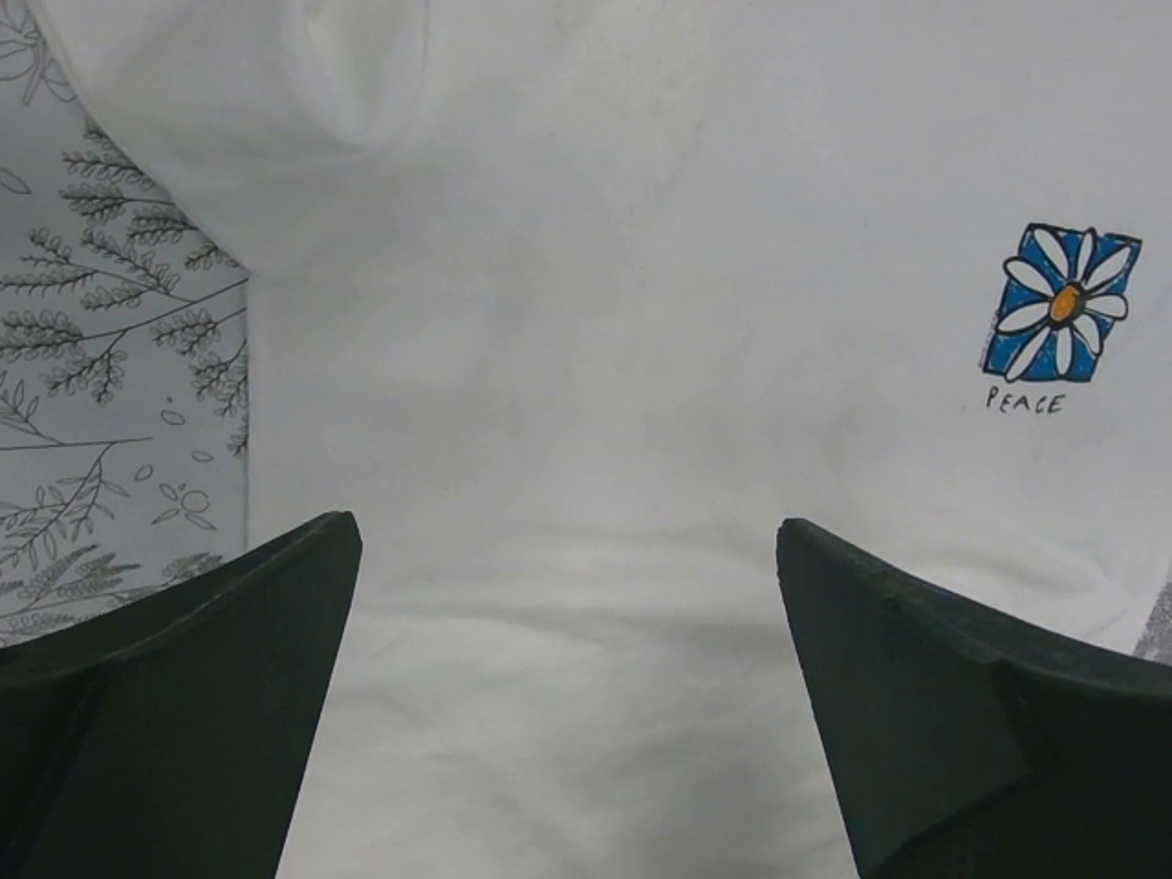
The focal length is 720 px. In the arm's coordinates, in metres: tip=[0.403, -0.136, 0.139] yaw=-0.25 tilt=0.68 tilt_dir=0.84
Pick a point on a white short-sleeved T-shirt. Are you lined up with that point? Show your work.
White short-sleeved T-shirt: pixel (629, 282)
Spot straight below the gripper: (453, 411)
Error right in the picture ≈ 0.064 m
Error up in the picture ≈ 0.043 m
Picture right, in the arm's axes = (cos(yaw), sin(yaw)) = (cos(-0.25), sin(-0.25)) = (0.969, -0.247)
Picture up, in the arm's axes = (-sin(yaw), cos(yaw)) = (0.247, 0.969)
Move = error right × picture right + error up × picture up = 0.064 × (0.969, -0.247) + 0.043 × (0.247, 0.969) = (0.073, 0.026) m
Target = tip + move = (0.403, -0.136) + (0.073, 0.026) = (0.476, -0.110) m
Distance to move = √(0.073² + 0.026²) = 0.077 m
Lined up (within 0.02 m)? 0.077 ≥ 0.02, so no
